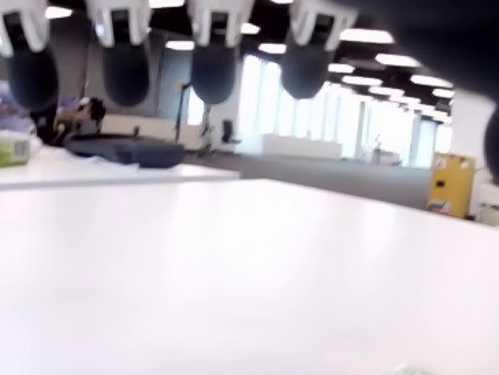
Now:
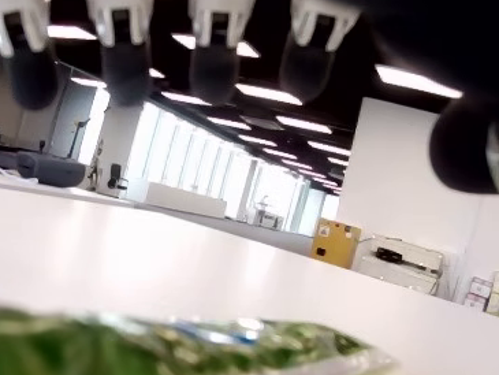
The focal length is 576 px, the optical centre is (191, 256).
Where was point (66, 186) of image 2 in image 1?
[170, 166]
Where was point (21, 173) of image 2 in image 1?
[120, 160]
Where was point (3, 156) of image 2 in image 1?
[100, 145]
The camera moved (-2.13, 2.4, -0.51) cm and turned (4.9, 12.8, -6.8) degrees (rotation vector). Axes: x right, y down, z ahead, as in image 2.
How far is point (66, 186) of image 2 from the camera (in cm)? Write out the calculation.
Match in image 1: (170, 166)
Lens distortion: small
Without the rotation = (170, 166) rotated by (-4.9, -12.8, 6.8) degrees = (47, 204)
Disparity in x = 47 − 66 = -19 px
Pixels from centre = 47 − 191 = -144 px
Depth = (focal length × move right − pixels from centre × move ahead) / disparity = (576 × (-2.13) − (-144) × (-0.51)) / (-19) = (-1226.88 − 73.44) / (-19) = -1300.32 / (-19) = 68.4 cm
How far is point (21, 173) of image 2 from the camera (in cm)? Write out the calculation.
Match in image 1: (120, 160)
Lens distortion: too large to triangulate
Depth by eye ≈ 66.9 cm
